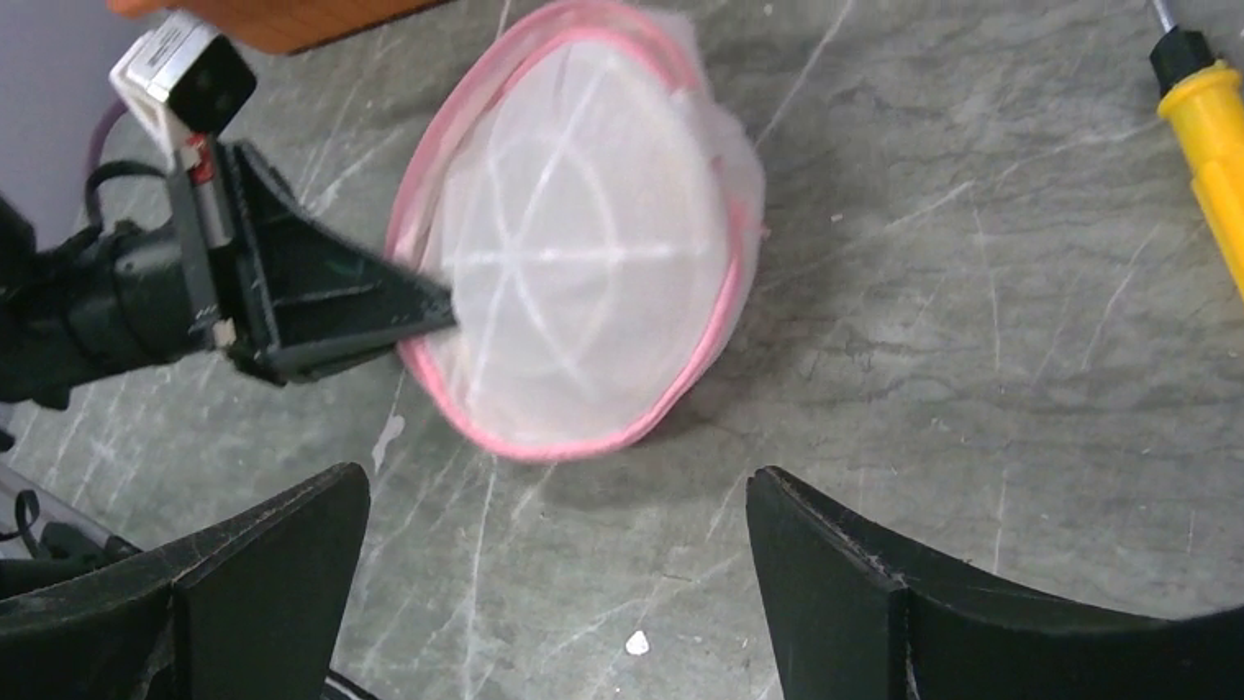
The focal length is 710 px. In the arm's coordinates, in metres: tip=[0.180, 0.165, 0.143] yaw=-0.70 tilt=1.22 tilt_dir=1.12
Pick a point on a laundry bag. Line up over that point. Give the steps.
Laundry bag: pixel (577, 212)
Going straight down, the gripper lands at: (776, 526)
Gap right in the image ≈ -0.036 m
Gap up in the image ≈ 0.102 m
Image right, in the arm's axes = (cos(yaw), sin(yaw)) = (cos(-0.70), sin(-0.70)) = (0.765, -0.644)
Image up, in the arm's axes = (-sin(yaw), cos(yaw)) = (0.644, 0.765)
Move = gap right * image right + gap up * image up = -0.036 * (0.765, -0.644) + 0.102 * (0.644, 0.765) = (0.038, 0.101) m
Target = tip + move = (0.180, 0.165) + (0.038, 0.101) = (0.218, 0.266) m
Distance to move = sqrt(0.038^2 + 0.101^2) = 0.108 m
Lined up to begin with (within 0.02 m)? 0.108 >= 0.02, so no
